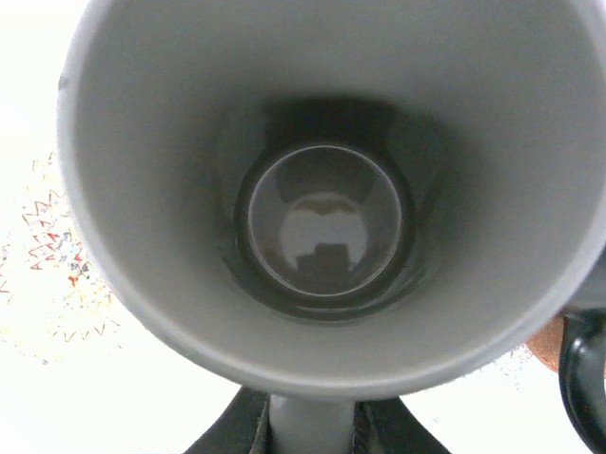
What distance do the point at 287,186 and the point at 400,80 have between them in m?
0.061

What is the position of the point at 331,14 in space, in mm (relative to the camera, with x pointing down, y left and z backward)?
(-41, -6, -72)

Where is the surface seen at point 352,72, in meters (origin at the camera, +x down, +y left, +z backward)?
(-0.038, -0.012, -0.092)

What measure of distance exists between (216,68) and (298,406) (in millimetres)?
67

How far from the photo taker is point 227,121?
0.095 m

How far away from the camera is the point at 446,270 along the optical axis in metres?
0.088

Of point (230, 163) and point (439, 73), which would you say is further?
point (230, 163)

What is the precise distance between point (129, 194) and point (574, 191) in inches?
2.70

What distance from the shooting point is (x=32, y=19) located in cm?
19.0

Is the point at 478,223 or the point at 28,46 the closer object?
the point at 478,223

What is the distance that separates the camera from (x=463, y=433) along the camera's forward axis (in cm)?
15.6

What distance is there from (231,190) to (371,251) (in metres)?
0.054

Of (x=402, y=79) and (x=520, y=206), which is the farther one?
(x=402, y=79)

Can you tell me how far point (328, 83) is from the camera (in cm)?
9.8

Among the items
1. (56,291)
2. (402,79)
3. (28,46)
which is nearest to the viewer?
(402,79)

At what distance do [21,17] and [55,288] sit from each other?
0.141 meters

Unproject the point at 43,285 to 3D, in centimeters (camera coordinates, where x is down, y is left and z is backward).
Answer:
(2.6, 11.5, -16.4)

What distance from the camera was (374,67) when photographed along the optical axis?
0.287ft

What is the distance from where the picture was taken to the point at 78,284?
0.537ft

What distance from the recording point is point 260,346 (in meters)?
0.053

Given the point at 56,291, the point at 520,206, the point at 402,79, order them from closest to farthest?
1. the point at 520,206
2. the point at 402,79
3. the point at 56,291

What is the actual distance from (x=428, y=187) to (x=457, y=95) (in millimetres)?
39

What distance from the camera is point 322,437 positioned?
0.064 metres
